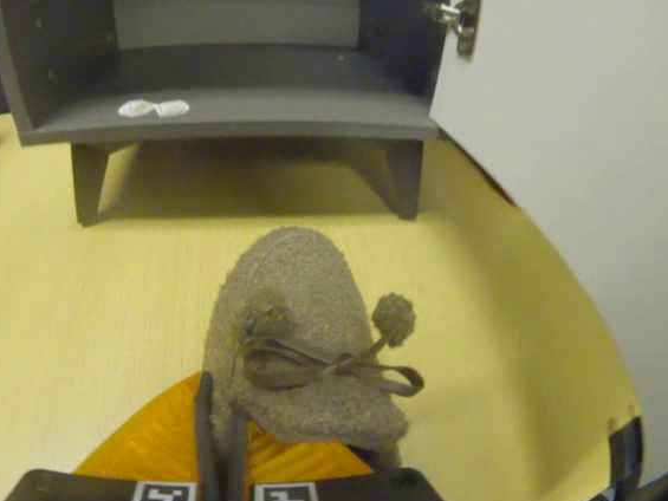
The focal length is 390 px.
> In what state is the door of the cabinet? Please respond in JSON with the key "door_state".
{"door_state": "open"}
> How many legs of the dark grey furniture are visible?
Two legs
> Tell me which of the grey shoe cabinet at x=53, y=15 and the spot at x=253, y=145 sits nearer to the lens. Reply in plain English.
Looks like the grey shoe cabinet at x=53, y=15.
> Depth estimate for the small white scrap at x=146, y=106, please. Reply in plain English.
That's 267 mm.
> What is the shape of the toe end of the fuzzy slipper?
The toe end of the slipper is rounded.
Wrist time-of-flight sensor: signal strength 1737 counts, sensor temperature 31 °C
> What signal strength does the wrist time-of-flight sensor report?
The reported signal strength is 1737 counts.
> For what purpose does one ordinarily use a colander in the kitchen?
A colander is used to drain liquid from foods such as pasta or washed vegetables.
